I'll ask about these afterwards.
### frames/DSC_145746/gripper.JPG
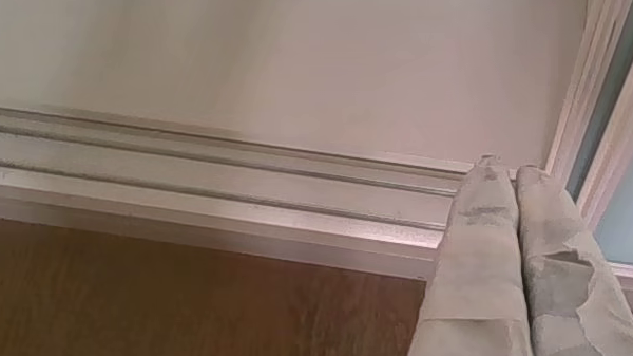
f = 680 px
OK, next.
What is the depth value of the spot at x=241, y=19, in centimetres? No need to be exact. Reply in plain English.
78 cm or so.
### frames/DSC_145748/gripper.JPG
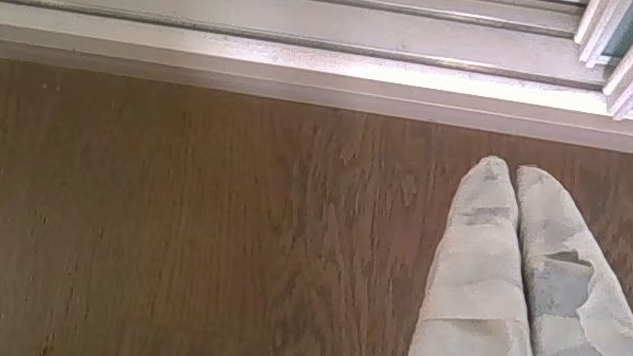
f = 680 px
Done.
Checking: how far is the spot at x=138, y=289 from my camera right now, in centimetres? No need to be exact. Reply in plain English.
60 cm.
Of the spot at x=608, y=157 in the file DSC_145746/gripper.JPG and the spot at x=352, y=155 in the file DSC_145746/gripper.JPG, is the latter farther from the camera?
Yes.
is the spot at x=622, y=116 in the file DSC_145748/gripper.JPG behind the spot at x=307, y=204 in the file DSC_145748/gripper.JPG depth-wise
No.
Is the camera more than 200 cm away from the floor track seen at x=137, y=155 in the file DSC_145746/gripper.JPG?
No.
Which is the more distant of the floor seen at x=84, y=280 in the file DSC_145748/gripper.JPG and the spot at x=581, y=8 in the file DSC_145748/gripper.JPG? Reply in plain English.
The floor seen at x=84, y=280 in the file DSC_145748/gripper.JPG.
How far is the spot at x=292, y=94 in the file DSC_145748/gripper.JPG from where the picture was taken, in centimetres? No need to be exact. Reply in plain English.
That's 59 cm.
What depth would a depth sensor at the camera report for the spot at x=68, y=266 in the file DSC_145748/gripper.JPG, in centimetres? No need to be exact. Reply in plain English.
62 cm, roughly.
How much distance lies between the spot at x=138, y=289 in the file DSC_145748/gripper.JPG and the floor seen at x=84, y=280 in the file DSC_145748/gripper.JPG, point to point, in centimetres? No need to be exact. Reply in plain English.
I get 5 cm.
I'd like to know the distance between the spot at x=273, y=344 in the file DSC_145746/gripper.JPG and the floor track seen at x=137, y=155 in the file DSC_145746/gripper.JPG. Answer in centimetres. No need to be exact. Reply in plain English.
Looks like 23 cm.
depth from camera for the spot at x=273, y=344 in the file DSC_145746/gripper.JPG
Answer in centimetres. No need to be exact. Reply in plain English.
Looks like 67 cm.
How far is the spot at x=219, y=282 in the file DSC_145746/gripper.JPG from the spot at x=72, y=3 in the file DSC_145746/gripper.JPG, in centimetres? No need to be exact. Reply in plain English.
I get 36 cm.
